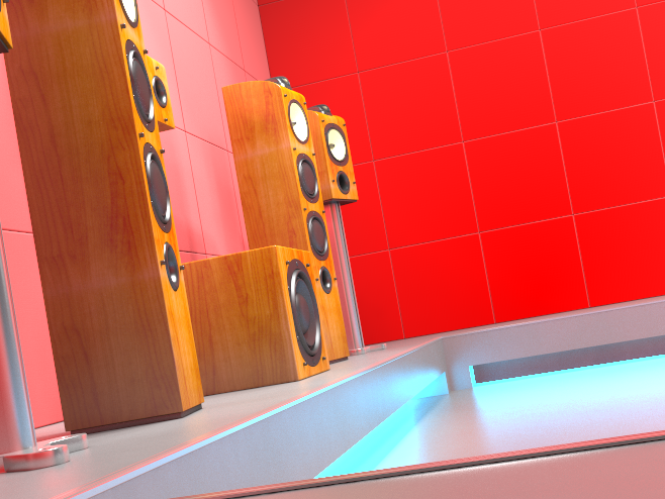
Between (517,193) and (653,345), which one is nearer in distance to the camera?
(653,345)

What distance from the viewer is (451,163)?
4893 millimetres

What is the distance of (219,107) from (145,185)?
2.47 m

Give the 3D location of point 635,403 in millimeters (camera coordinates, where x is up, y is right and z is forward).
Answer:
(-454, 893, 2607)

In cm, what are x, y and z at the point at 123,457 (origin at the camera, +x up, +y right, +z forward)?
(-27, -27, 115)

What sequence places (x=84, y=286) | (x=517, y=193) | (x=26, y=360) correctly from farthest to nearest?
1. (x=517, y=193)
2. (x=26, y=360)
3. (x=84, y=286)

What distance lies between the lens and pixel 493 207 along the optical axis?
4.83m

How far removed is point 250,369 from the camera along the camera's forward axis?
7.70 ft

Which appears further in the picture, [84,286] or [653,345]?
[653,345]

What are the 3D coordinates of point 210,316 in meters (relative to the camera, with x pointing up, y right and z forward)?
(-0.18, -0.32, 2.38)

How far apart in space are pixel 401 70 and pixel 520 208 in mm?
1005

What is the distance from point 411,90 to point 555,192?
0.96 m

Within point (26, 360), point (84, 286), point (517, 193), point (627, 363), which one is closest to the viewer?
point (84, 286)

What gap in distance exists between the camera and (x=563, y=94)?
477 cm

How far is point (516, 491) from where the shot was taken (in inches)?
21.0

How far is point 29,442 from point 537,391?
246cm

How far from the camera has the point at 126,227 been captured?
1717mm

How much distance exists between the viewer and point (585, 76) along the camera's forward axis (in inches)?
187

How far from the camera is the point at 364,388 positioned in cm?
223

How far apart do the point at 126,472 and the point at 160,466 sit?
0.27ft

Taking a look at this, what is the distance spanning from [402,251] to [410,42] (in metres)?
1.14

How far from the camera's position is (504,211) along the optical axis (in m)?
4.81

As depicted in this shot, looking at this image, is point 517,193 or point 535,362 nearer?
point 535,362
